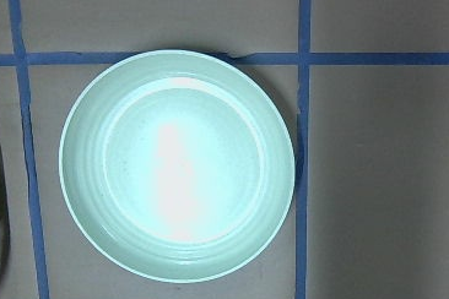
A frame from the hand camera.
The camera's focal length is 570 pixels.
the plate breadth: 20 cm
